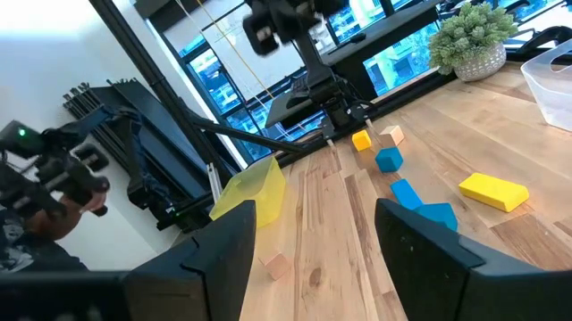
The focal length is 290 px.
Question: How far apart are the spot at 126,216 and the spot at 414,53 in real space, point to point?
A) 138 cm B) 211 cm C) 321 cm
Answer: C)

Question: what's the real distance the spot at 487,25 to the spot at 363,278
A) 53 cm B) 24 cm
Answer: A)

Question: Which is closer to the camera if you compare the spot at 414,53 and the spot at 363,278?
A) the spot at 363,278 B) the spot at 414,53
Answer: A)

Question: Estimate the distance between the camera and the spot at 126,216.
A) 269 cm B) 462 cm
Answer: A)

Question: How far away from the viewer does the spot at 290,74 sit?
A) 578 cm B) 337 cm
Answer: B)

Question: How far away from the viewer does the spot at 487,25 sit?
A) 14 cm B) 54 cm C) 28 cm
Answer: B)

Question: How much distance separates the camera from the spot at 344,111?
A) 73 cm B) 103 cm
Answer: A)

